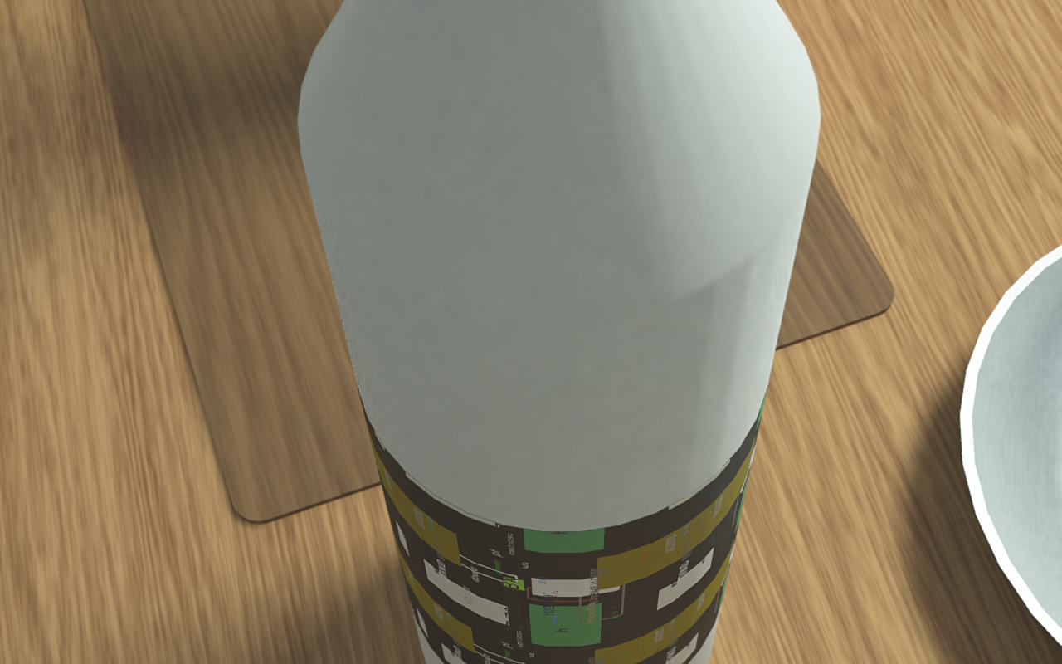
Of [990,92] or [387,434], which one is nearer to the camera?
[387,434]

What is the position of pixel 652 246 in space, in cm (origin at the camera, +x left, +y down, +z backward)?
(-1.8, -1.3, -23.2)

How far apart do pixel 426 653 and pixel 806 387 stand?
6.03 inches

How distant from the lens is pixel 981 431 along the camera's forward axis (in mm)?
452

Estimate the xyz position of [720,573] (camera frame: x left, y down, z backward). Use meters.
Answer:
(-0.046, 0.059, -0.374)

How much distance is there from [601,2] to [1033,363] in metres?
0.307

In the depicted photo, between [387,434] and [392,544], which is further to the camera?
[392,544]

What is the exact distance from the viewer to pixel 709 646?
16.79 inches

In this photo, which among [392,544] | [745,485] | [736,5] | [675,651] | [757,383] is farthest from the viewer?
[392,544]

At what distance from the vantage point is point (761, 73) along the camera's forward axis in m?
0.236

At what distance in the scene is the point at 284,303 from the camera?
1.689 ft

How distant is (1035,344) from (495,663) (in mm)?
209

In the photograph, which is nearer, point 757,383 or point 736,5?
point 736,5

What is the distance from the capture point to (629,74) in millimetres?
218

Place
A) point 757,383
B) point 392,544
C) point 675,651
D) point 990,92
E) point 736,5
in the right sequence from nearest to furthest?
point 736,5
point 757,383
point 675,651
point 392,544
point 990,92

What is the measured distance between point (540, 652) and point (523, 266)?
15.5 cm

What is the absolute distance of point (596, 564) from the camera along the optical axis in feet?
1.040

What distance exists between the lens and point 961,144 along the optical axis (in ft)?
1.791

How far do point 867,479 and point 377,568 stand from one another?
154mm

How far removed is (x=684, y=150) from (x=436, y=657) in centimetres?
22.4

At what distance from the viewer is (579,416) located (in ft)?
0.860

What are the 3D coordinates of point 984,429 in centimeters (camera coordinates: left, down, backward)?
(-13.4, 2.9, -45.4)

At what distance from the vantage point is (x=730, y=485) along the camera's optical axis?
324mm
